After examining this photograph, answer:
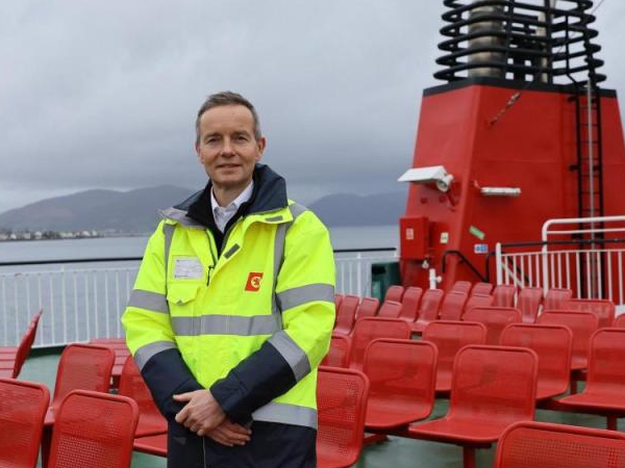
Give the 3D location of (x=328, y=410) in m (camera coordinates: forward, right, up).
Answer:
(4.11, 0.08, -0.84)

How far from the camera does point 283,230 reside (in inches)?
102

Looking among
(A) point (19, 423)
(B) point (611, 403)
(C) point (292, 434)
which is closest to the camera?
(C) point (292, 434)

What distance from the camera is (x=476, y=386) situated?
15.0 feet

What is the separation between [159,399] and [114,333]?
9420 millimetres

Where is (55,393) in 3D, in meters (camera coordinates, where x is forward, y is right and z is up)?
(5.21, -1.51, -0.95)

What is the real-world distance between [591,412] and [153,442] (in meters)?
2.43

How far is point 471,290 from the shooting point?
9.94m

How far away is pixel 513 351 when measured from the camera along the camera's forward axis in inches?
176

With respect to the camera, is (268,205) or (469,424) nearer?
(268,205)

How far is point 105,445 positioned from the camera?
3.47 meters

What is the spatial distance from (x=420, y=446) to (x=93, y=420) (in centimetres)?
268

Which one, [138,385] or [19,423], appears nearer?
[19,423]

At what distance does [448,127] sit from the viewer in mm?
13798

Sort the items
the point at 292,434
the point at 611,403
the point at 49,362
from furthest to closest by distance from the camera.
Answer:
the point at 49,362 > the point at 611,403 > the point at 292,434

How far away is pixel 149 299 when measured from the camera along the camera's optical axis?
107 inches

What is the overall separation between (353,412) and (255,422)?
155cm

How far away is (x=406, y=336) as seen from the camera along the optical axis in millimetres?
5875

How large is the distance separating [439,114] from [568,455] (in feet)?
38.5

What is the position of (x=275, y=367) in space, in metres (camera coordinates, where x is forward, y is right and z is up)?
(2.42, -0.10, -0.37)

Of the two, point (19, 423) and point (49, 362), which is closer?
point (19, 423)

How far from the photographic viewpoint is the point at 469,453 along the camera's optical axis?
4.15 m

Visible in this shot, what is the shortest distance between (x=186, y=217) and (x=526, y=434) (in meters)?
1.37
